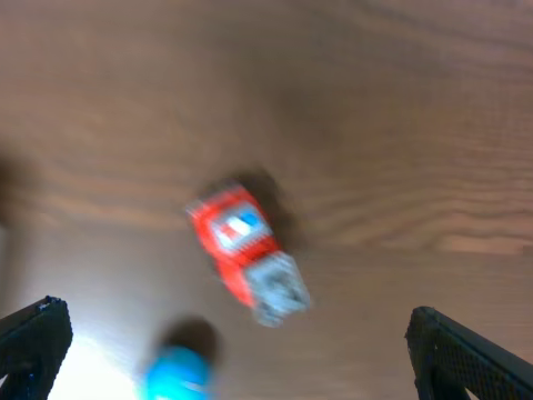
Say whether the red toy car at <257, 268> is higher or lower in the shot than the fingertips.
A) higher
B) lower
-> A) higher
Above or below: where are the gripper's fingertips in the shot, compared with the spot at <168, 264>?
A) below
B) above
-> A) below
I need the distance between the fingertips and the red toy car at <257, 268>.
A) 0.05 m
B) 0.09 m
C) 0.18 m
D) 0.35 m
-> C) 0.18 m
